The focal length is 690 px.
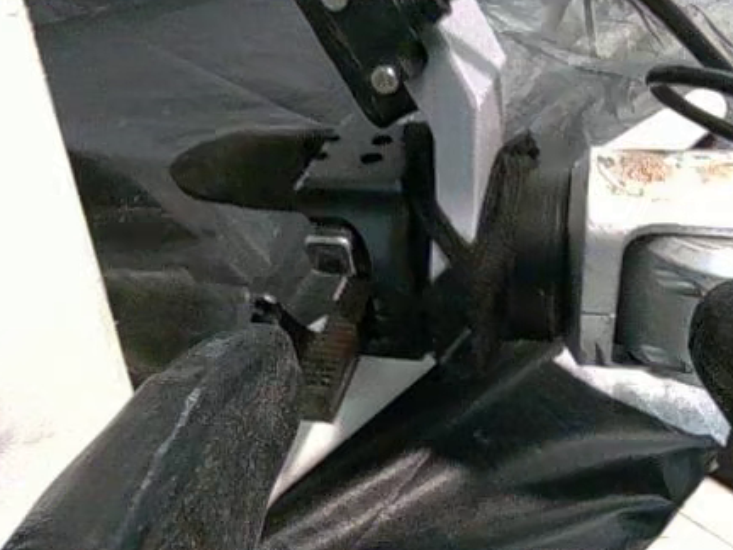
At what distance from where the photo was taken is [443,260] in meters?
0.17

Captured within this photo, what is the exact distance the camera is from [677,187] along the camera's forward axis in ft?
0.56

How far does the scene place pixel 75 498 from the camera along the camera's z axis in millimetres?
66

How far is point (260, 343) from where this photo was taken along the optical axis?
3.65 inches

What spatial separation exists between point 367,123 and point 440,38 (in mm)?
47

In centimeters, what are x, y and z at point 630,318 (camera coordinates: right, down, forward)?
(7.3, 1.2, 18.3)

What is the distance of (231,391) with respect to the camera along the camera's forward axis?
82 millimetres

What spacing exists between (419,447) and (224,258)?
0.363 ft

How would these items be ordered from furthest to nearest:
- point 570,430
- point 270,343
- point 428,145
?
1. point 570,430
2. point 428,145
3. point 270,343

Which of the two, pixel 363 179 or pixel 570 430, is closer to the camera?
pixel 363 179

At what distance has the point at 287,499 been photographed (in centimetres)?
20.9

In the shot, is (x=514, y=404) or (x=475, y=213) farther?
(x=514, y=404)

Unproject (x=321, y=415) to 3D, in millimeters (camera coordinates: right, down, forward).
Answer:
(-11, 35, 177)

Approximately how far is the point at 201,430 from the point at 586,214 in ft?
0.42

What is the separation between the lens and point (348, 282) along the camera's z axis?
0.622 feet

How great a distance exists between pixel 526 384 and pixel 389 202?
0.350 ft

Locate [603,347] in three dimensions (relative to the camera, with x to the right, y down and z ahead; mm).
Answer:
(69, 21, 195)

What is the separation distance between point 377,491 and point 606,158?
118 millimetres

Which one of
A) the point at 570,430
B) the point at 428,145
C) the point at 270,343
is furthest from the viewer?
the point at 570,430

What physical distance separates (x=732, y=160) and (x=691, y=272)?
0.04 metres

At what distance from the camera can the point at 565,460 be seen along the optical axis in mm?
215

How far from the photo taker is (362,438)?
0.733 ft
